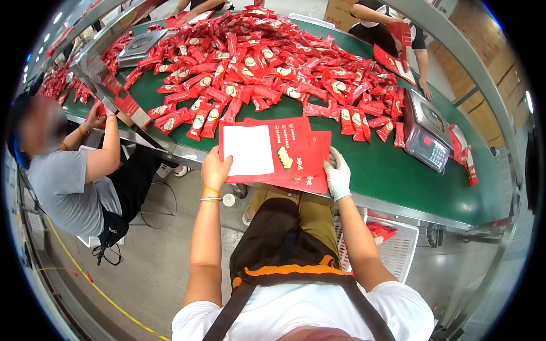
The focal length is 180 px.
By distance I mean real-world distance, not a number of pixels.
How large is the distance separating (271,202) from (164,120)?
506mm

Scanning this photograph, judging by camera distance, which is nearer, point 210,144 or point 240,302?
point 240,302

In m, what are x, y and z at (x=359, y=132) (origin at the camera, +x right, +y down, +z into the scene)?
(0.316, -0.136, 0.567)

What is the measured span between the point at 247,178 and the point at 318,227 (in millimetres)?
302

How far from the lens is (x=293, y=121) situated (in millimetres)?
565

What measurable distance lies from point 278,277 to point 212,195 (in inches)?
9.32

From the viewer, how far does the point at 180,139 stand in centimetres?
53.1

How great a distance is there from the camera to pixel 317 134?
55.2 cm

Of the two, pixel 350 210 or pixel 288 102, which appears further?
pixel 288 102

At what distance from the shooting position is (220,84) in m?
0.57

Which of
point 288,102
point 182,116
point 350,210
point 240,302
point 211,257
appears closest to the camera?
point 240,302

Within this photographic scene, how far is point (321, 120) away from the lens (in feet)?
1.98

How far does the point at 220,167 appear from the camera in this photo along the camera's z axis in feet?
1.42

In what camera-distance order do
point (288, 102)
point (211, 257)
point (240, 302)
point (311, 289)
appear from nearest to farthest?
point (240, 302) < point (311, 289) < point (211, 257) < point (288, 102)

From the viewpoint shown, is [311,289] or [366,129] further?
[366,129]

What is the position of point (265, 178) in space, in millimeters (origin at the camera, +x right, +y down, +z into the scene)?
(-19, 24, 506)

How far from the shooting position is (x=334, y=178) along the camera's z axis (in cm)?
46.8

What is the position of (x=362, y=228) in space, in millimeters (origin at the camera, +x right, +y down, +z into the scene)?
(235, 152, 394)

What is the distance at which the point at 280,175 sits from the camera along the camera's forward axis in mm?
514

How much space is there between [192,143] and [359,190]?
611 mm

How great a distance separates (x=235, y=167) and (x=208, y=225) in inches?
7.36

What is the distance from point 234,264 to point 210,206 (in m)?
0.19

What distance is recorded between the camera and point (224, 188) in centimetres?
110.4
